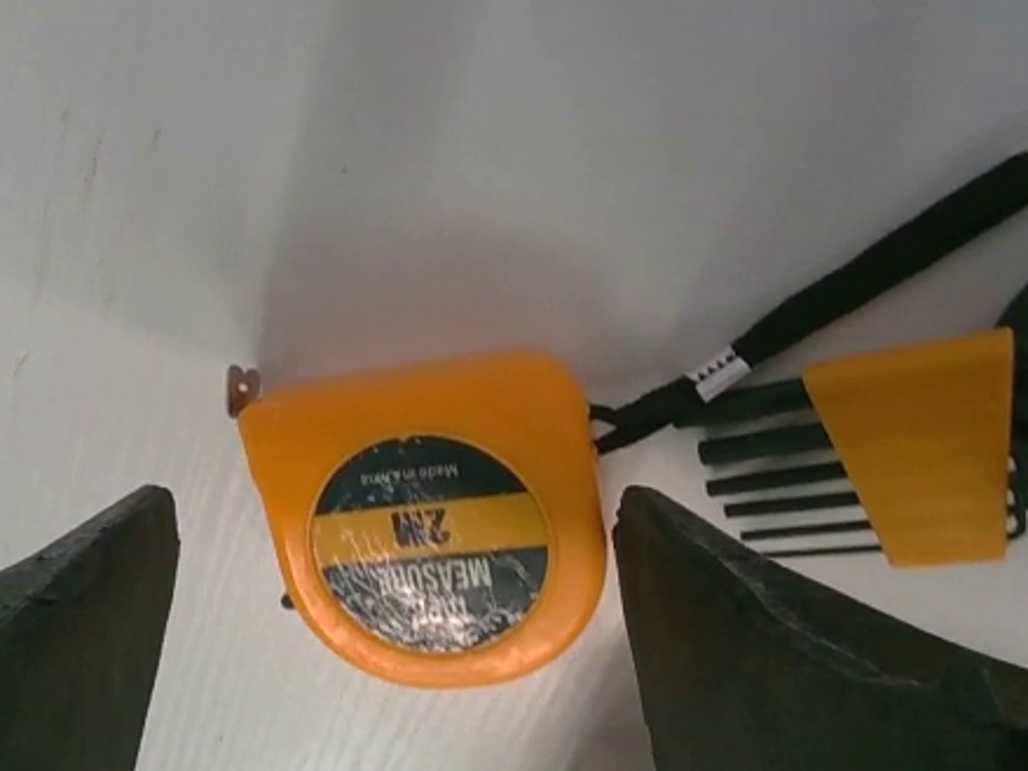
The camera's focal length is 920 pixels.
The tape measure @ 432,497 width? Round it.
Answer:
0.06 metres
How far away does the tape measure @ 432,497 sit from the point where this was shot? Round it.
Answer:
0.15 metres
